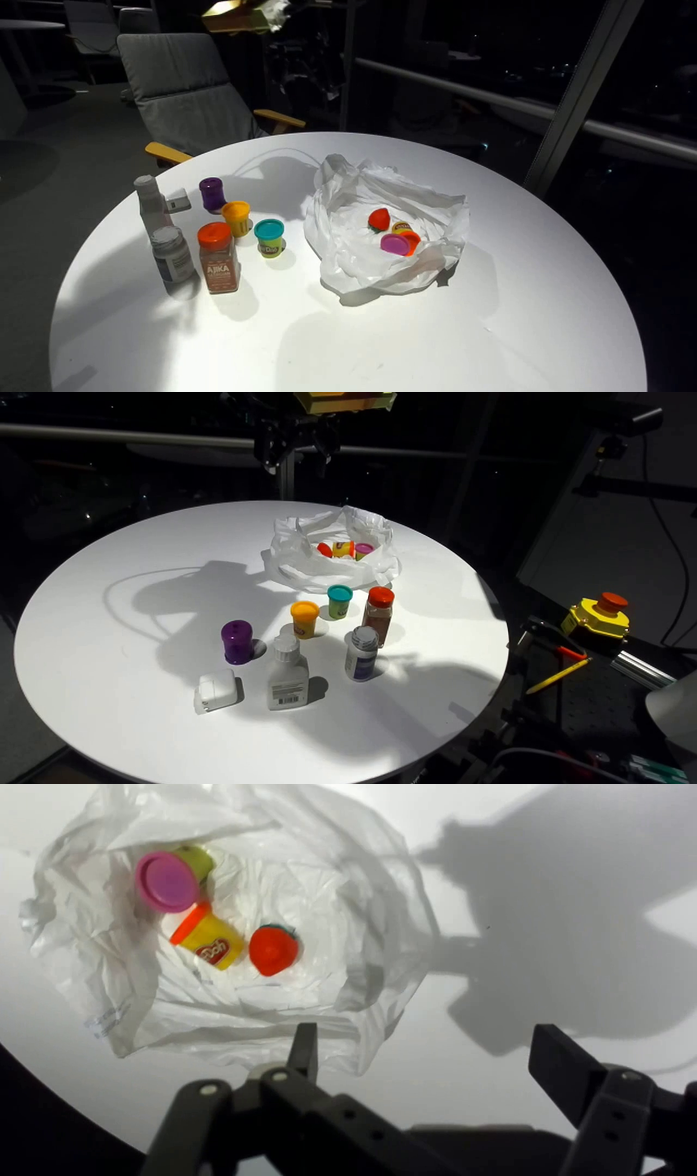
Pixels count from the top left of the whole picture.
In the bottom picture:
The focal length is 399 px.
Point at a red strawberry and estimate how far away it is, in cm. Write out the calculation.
Location: (273, 951)
Edge pixels: (252, 963), (292, 933)
Apparent span = sqrt((292 - 252)**2 + (963 - 933)**2) = 50 px
Real span ~ 4.6 cm
Depth = focal length * real span / apparent span = 399 * 4.6 / 50 = 36.7 cm
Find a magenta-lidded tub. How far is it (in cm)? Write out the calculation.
Location: (171, 881)
Edge pixels: (170, 852), (181, 912)
Apparent span = sqrt((181 - 170)**2 + (912 - 852)**2) = 61 px
Real span ~ 4.8 cm
Depth = focal length * real span / apparent span = 399 * 4.8 / 61 = 31.4 cm
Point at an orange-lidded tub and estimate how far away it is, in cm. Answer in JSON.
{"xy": [209, 940], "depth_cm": 37.1}
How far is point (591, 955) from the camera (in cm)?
37.6
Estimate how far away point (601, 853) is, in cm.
33.0
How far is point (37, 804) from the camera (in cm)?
36.6
